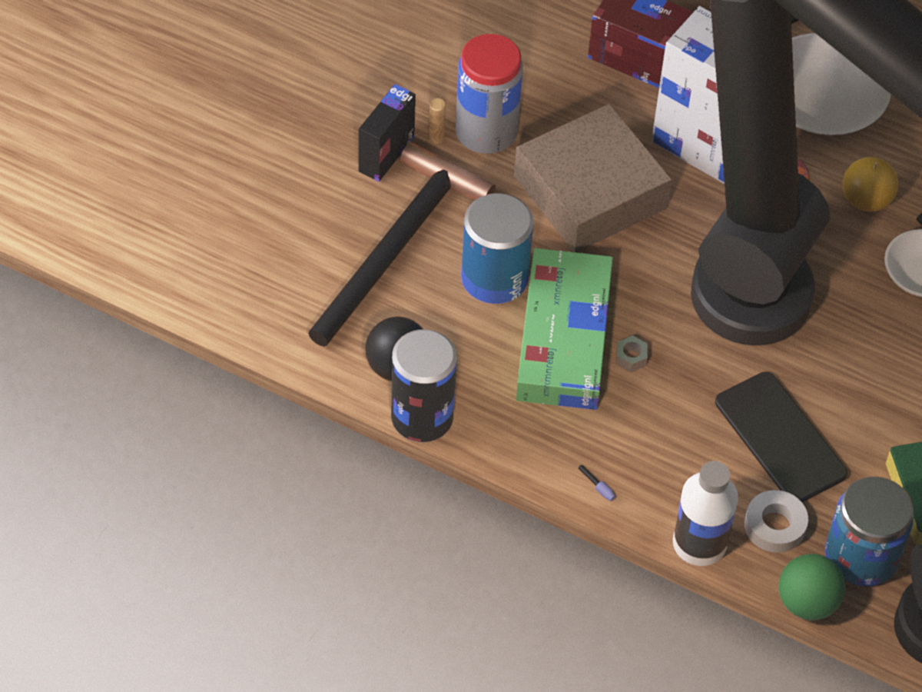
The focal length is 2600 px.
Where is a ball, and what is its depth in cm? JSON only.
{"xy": [811, 587], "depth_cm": 258.3}
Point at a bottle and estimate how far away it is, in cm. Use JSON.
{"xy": [705, 515], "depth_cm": 258.5}
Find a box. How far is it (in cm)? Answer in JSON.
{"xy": [565, 329], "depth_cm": 277.8}
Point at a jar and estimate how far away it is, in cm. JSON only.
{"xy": [489, 93], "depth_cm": 286.1}
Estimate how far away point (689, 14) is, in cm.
298.5
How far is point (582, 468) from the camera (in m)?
2.715
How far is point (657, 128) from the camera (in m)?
2.948
